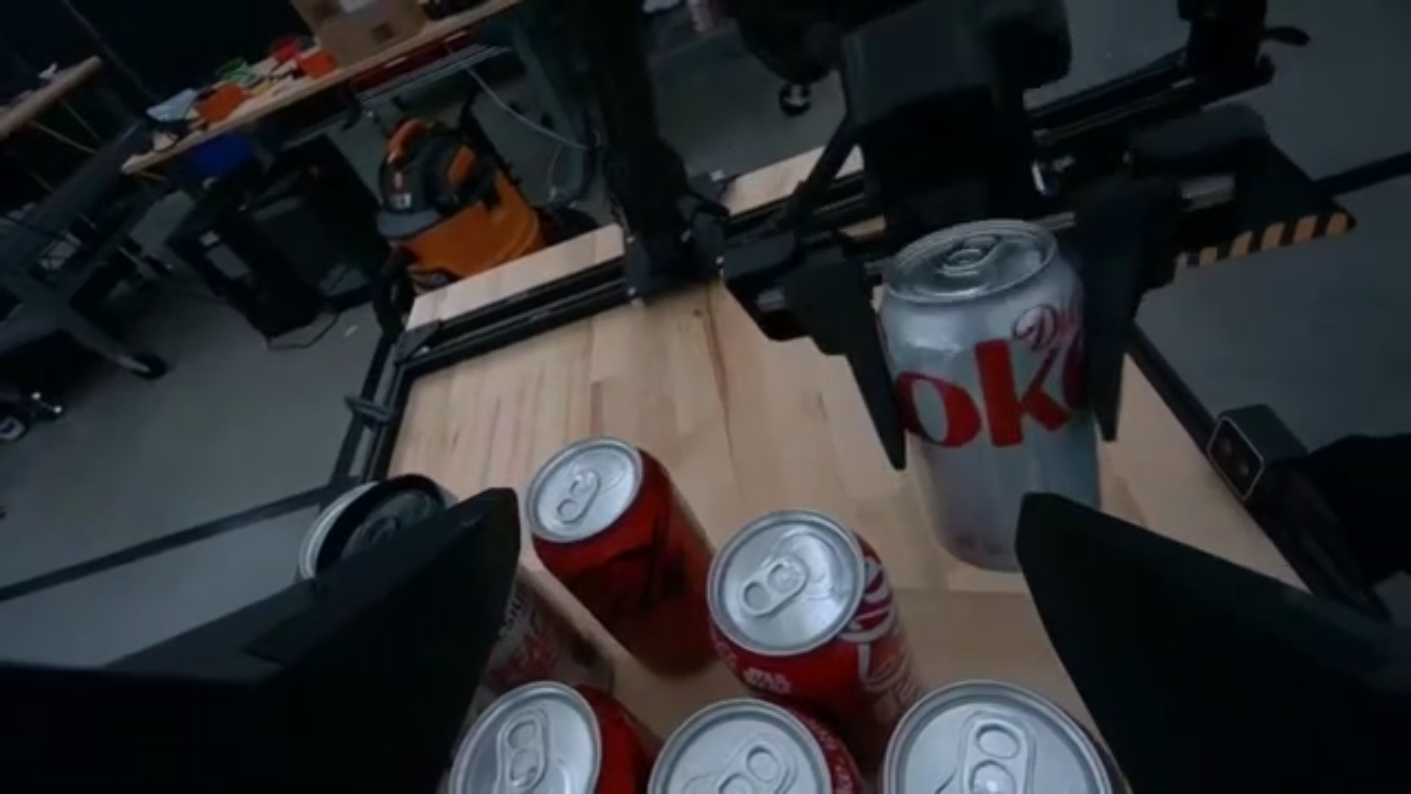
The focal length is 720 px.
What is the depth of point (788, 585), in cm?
23.4
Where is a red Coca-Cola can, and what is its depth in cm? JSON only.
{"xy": [620, 541], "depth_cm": 28.0}
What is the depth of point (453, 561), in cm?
8.5
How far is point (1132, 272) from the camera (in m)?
0.223
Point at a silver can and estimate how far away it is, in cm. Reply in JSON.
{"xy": [982, 298], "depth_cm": 21.4}
